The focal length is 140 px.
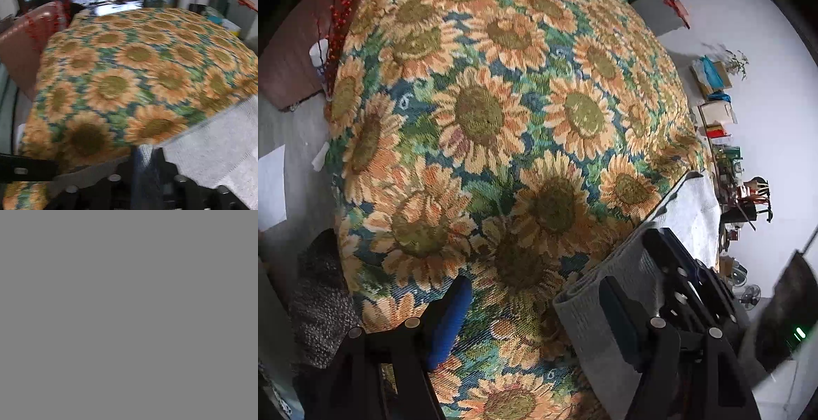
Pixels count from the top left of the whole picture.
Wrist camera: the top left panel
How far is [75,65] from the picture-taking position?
25.3 cm

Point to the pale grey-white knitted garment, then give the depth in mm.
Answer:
(254, 150), 114 mm

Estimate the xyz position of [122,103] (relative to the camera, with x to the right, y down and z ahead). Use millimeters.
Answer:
(-10, -1, 195)

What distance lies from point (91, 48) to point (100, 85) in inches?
4.66

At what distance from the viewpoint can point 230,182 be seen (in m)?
0.100

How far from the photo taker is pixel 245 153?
0.116 metres

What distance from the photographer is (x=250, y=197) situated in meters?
0.081

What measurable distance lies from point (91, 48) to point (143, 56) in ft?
0.393

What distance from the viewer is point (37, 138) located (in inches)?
6.94

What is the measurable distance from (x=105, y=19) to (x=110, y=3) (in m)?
2.639

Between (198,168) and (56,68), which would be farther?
(56,68)

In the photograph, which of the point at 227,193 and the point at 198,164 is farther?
the point at 198,164

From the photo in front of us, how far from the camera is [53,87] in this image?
0.747ft

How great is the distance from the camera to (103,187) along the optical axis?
0.246 feet

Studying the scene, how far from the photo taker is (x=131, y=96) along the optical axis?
0.656 feet

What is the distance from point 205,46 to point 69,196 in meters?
0.349

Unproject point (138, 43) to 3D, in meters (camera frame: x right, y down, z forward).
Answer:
(0.018, -0.130, 0.276)

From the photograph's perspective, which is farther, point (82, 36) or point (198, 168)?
point (82, 36)
